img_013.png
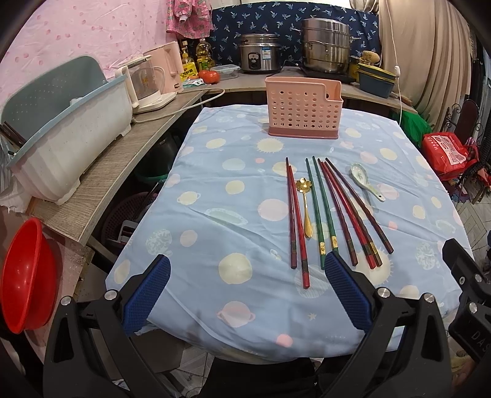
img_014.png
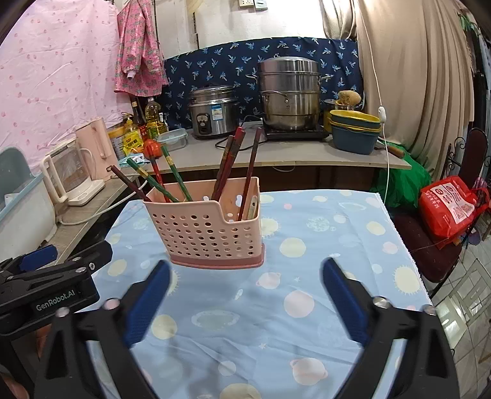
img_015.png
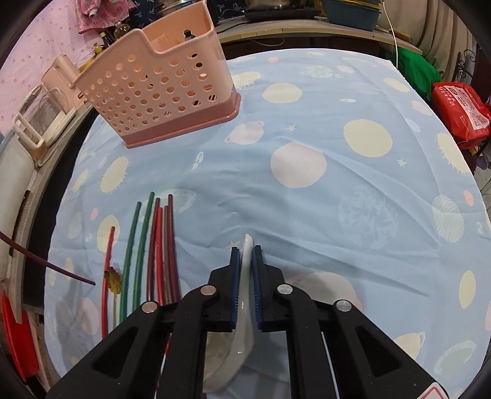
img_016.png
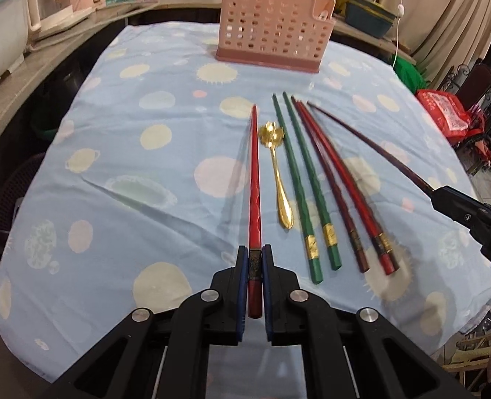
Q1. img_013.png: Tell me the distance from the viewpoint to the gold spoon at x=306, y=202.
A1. Somewhere near 12.0 in.

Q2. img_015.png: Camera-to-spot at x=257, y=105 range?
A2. Depth: 8.0 in.

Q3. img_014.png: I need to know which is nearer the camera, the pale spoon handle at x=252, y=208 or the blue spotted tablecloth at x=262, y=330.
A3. Looks like the blue spotted tablecloth.

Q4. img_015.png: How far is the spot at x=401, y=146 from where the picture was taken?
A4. About 5.3 in from the camera.

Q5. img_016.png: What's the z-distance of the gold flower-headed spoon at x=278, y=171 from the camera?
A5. Looks like 8.5 in.

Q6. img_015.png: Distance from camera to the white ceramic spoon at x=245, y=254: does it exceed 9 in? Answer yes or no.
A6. no

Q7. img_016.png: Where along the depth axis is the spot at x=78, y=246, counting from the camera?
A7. Maybe 5.9 in.

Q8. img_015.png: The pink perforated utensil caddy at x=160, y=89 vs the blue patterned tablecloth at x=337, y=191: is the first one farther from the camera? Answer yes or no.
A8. yes

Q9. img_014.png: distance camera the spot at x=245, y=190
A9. The camera is 12.3 in from the spot at x=245, y=190.

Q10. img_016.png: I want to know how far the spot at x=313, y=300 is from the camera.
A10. The spot at x=313, y=300 sits about 2.7 in away.

